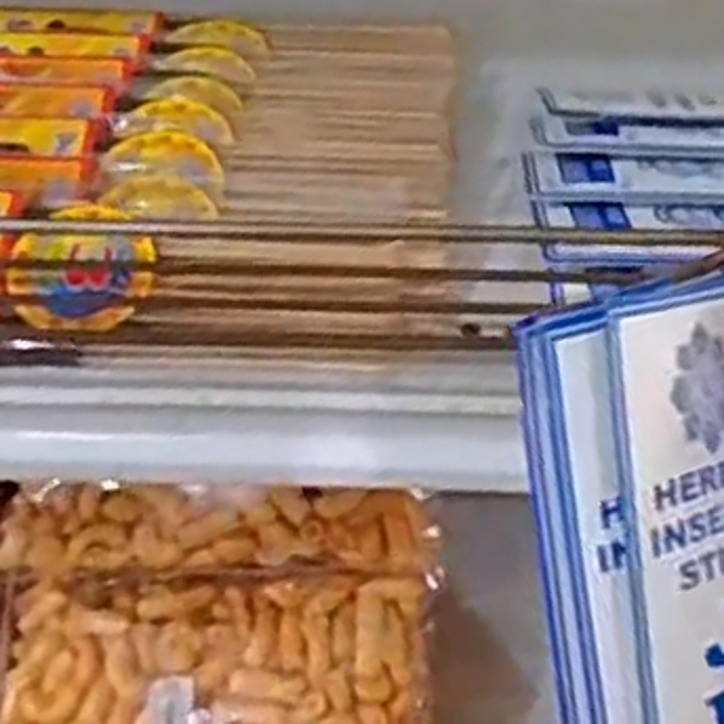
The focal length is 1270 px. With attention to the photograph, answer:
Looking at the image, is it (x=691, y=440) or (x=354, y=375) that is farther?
(x=354, y=375)

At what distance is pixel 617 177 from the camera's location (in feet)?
1.222

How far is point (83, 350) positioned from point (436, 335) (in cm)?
9.4

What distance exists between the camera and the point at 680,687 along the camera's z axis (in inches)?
9.30

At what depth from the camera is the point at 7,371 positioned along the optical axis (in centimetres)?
34.6

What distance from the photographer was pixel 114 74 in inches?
16.31

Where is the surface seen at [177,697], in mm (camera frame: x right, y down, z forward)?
(-68, 123, 494)

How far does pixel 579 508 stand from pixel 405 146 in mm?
173

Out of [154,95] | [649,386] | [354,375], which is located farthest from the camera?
[154,95]

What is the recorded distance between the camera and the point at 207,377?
13.42 inches

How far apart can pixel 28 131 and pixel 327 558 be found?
0.211 meters

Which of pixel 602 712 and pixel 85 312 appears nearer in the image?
pixel 602 712

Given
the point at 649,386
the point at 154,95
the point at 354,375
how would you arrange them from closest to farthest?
the point at 649,386 < the point at 354,375 < the point at 154,95

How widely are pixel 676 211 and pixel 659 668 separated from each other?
0.169 metres

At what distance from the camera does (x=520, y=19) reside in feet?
1.612

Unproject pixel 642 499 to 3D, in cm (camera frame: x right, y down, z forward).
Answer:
(5.1, 2.5, 23.1)

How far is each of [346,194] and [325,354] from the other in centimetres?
4.9

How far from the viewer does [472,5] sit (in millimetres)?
496

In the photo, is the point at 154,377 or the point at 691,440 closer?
the point at 691,440

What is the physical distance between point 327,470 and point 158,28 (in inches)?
7.38

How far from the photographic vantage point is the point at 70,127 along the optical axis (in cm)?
38.8

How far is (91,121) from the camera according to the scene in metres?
0.390

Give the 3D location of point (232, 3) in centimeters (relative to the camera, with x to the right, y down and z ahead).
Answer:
(-5.3, -14.5, 50.6)
